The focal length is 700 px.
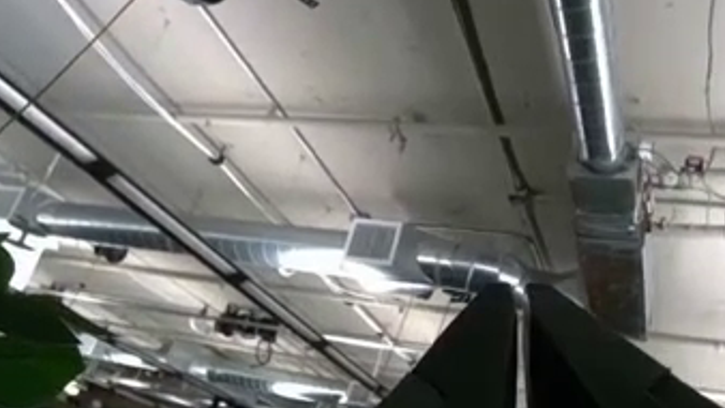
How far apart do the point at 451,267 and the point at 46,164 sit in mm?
2476

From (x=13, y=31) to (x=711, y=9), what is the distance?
3.172 meters

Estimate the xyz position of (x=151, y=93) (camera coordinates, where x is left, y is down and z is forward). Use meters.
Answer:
(1.069, -0.570, 3.731)

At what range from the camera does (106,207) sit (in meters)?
4.652

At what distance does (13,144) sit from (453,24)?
289.0 centimetres

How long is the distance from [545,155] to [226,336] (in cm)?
357.3

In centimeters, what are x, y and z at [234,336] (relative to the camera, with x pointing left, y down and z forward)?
(100.9, 106.5, 582.9)

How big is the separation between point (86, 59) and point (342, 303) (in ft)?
7.996

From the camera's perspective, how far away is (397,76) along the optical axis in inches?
118.77

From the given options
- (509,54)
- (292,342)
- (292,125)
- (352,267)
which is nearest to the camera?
(509,54)

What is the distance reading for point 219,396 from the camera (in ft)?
19.766

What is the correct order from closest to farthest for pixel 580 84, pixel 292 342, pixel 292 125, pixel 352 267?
pixel 580 84 → pixel 292 125 → pixel 352 267 → pixel 292 342

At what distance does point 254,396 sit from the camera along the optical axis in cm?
595.9

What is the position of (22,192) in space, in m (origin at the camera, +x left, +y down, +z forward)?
(2.150, -0.079, 4.754)

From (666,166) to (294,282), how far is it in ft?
9.353

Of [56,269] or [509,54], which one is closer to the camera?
[509,54]

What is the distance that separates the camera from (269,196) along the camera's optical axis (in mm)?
4336

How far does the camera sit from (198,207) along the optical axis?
15.638 feet

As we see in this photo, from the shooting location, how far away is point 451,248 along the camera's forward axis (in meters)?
4.137

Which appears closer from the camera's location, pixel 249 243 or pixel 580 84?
pixel 580 84

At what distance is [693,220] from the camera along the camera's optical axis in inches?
125.14

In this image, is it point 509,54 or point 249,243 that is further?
point 249,243

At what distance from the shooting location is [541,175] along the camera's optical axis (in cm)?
332.6
